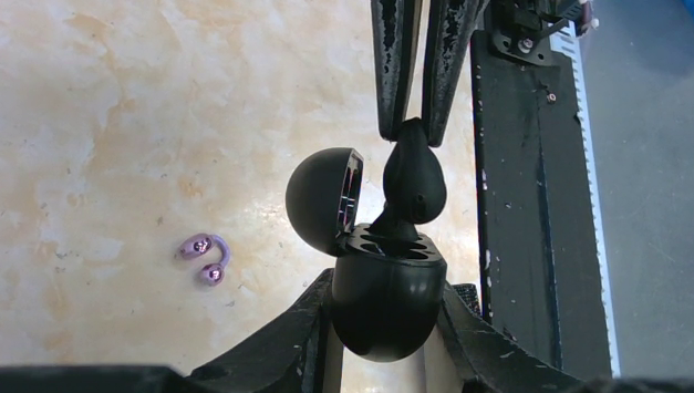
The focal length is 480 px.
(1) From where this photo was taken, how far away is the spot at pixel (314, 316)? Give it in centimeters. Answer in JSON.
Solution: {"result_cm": 10.3}
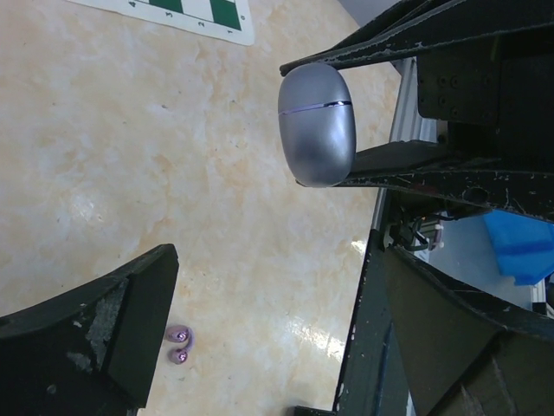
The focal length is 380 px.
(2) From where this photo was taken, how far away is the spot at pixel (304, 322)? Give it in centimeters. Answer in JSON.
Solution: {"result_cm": 39.8}
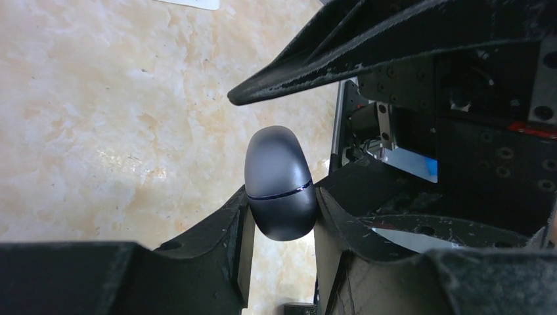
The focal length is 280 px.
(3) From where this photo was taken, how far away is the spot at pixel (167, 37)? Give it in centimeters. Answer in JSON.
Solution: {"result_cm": 33.1}
